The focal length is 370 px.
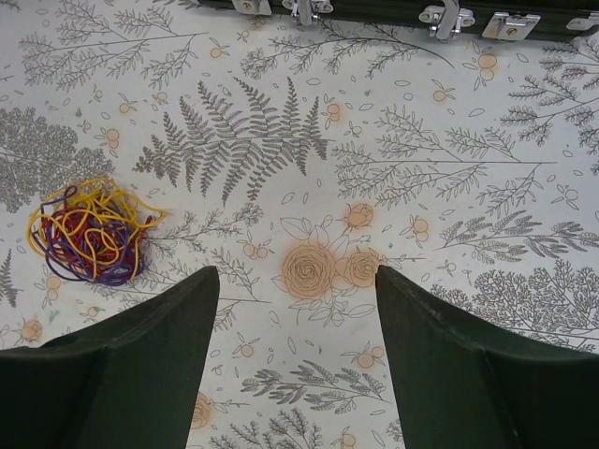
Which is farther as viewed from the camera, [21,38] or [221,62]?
[21,38]

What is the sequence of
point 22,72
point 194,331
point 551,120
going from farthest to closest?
1. point 22,72
2. point 551,120
3. point 194,331

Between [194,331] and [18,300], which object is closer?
[194,331]

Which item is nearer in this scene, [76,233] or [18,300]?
[76,233]

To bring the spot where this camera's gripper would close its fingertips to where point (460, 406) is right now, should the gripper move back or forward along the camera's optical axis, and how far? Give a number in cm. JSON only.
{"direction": "back", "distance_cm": 7.7}

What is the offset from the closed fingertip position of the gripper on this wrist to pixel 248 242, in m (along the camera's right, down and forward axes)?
(-0.038, -0.008, 0.133)

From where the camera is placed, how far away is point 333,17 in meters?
0.274

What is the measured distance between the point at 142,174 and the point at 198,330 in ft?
0.698

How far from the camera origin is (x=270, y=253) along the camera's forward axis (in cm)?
28.0

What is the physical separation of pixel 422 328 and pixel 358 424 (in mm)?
209

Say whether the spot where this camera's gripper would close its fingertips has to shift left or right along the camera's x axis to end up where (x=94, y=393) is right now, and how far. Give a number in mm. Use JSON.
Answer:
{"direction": "left", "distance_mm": 33}

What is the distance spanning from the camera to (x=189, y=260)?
0.288 meters

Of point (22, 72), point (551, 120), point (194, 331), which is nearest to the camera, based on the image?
point (194, 331)

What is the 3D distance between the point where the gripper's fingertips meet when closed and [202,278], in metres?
0.039

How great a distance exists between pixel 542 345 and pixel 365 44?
0.261 meters

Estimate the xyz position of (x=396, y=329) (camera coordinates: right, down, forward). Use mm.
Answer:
(32, 33, 120)

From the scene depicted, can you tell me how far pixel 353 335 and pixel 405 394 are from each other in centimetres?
16.4

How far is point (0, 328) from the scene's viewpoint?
30.6 centimetres

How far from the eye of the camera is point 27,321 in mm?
303

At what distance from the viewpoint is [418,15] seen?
24.7cm

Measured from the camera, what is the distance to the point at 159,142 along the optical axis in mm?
295

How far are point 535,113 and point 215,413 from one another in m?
0.325

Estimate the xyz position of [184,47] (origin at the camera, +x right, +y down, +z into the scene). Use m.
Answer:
(-0.093, -0.147, 0.296)

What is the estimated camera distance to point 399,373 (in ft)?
0.381

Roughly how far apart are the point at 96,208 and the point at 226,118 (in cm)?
12.0

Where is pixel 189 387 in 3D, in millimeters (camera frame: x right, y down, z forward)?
(-34, 49, 112)

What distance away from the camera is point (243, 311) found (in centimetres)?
28.1
